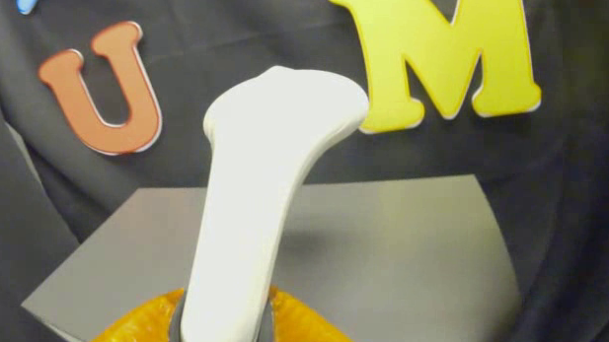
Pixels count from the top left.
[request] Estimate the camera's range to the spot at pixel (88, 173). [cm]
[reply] 65.0
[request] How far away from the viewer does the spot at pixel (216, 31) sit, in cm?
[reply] 48.3
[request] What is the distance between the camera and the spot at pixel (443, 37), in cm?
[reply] 45.0
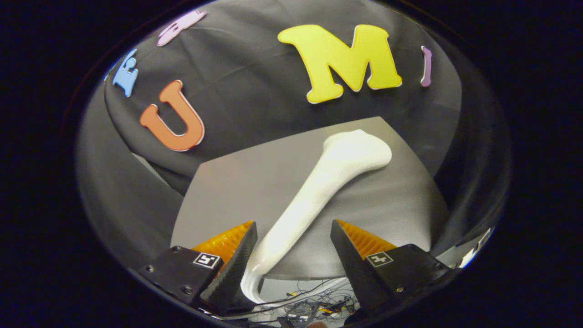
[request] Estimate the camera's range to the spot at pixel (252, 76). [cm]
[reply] 33.8
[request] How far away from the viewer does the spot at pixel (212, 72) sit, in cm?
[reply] 29.7
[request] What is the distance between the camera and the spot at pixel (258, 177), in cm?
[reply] 24.5
